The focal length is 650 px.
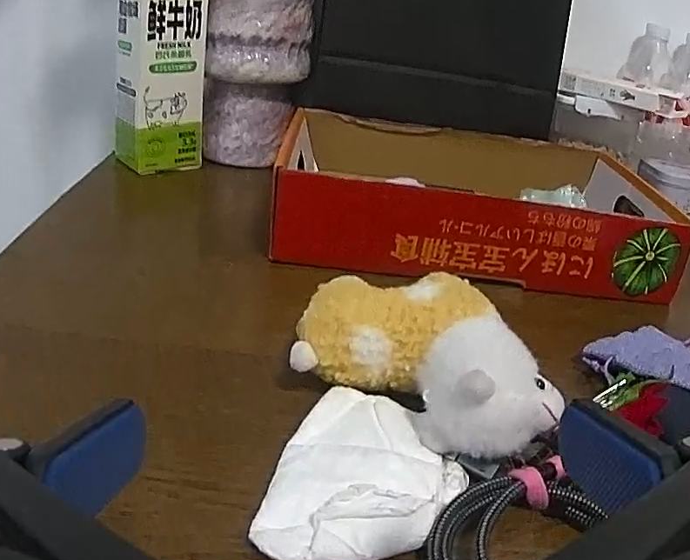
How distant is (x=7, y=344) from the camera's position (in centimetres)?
33.3

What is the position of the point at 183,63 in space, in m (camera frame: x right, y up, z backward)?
(-0.158, 0.209, -0.593)

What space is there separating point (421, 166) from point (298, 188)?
0.828ft

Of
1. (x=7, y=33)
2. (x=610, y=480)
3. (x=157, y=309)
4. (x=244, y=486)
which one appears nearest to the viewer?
(x=610, y=480)

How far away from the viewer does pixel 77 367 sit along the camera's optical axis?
32.5cm

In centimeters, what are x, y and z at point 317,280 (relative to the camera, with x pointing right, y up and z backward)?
(-1.9, 0.0, -45.0)

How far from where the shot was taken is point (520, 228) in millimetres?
451

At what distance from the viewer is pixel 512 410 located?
26.5 centimetres

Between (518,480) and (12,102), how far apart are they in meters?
0.77

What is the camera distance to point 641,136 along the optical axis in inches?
28.17

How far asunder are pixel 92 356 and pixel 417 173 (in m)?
0.42

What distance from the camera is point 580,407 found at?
0.13 metres

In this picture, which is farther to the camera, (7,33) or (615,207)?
(7,33)

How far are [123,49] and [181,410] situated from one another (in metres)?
0.43

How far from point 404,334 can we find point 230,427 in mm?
95

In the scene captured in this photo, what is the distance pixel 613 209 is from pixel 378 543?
1.561ft

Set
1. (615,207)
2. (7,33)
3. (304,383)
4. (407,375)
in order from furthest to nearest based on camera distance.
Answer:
(7,33), (615,207), (304,383), (407,375)

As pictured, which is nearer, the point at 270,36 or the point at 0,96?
the point at 270,36

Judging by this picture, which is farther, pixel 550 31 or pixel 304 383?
pixel 550 31

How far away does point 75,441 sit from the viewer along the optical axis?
10.8 centimetres

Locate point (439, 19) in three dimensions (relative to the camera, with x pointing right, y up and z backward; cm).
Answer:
(9.5, 26.1, -61.0)

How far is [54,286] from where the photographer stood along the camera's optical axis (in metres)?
0.40

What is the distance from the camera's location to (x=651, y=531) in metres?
0.07
